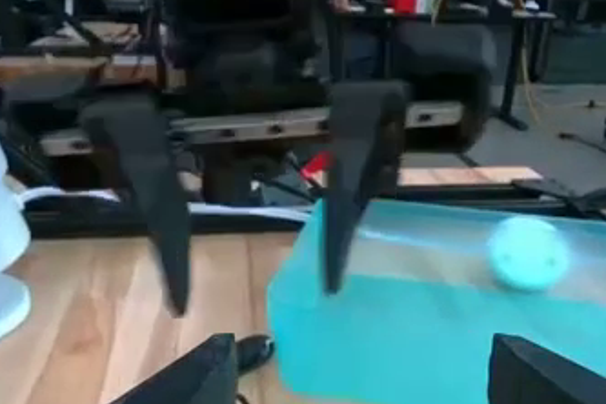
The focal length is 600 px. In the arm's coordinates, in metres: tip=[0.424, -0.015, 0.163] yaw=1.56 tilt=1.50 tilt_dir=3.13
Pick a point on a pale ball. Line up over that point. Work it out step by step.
Pale ball: at (532, 255)
Going straight down, the gripper lands: below the image
Gap right in the image ≈ 0.161 m
Gap up in the image ≈ 0.349 m
Image right, in the arm's axes = (cos(yaw), sin(yaw)) = (cos(1.56), sin(1.56)) = (0.011, 1.000)
Image up, in the arm's axes = (-sin(yaw), cos(yaw)) = (-1.000, 0.011)
Move = gap right × image right + gap up × image up = 0.161 × (0.011, 1.000) + 0.349 × (-1.000, 0.011) = (-0.347, 0.165) m
Target = tip + move = (0.424, -0.015) + (-0.347, 0.165) = (0.077, 0.150) m
Distance to move = √((-0.347)² + 0.165²) = 0.384 m
Lined up before the move (within 0.02 m)? 0.384 ≥ 0.02, so no
